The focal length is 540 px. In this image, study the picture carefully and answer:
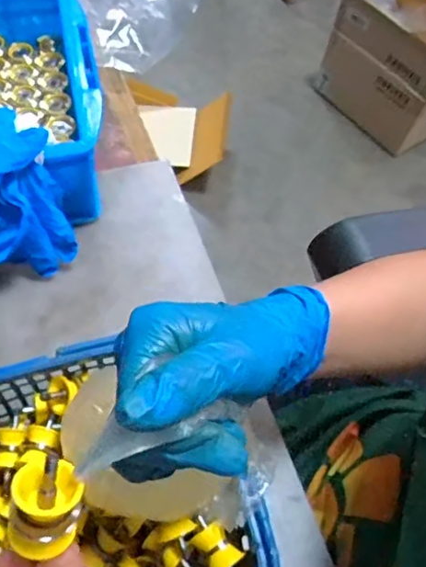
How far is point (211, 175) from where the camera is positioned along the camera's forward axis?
1.264 metres

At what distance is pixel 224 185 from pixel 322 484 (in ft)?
2.943

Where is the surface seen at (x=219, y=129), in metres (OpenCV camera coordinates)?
(0.016, -0.381, 1.294)

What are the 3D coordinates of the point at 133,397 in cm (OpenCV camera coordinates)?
(-2.9, 4.1, 19.5)

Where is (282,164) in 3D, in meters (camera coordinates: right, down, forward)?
(0.168, -0.292, 1.304)

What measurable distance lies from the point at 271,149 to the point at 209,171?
17.2 cm

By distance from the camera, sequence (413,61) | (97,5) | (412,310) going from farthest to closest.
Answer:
(413,61)
(97,5)
(412,310)

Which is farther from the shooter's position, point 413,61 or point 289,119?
point 289,119

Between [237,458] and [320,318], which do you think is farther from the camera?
[320,318]

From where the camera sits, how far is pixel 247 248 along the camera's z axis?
1.177m

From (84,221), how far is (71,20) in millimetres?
196

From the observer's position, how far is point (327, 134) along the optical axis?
1334 mm

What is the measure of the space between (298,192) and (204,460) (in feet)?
3.682

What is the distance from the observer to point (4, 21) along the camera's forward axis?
1.816ft

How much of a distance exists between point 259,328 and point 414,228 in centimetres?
37.4

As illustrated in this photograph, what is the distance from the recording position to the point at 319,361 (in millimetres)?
306

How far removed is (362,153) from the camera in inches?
52.15

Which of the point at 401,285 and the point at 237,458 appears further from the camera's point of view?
the point at 401,285

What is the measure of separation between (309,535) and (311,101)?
1178 millimetres

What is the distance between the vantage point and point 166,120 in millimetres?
1258

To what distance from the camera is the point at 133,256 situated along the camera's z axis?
51.3cm

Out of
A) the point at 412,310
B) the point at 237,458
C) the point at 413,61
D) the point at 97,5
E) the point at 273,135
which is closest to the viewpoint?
the point at 237,458

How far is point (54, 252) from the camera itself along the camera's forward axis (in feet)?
1.539
